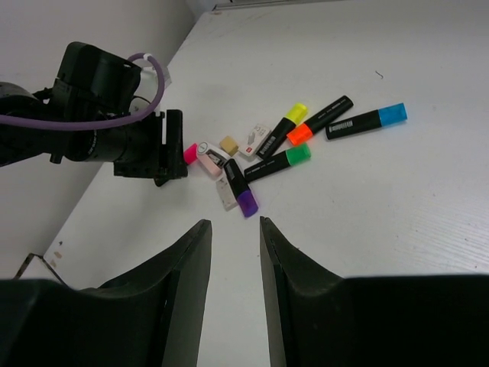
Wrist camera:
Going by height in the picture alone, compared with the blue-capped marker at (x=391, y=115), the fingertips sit lower.
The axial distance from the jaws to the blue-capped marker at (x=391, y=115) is 9.5 in.
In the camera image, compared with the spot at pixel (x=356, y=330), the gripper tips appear higher.
